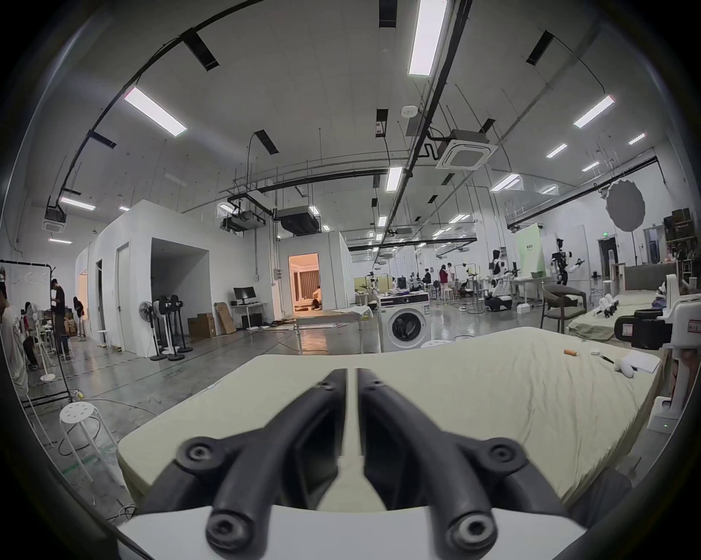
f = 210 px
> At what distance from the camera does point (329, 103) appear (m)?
3.74 m.
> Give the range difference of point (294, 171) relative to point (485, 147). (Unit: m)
3.14 m.
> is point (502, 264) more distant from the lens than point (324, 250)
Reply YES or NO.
NO.
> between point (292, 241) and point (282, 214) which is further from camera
Point (292, 241).
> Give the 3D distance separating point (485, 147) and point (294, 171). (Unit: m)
5.47 m.
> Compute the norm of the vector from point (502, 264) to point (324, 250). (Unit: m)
5.79 m.
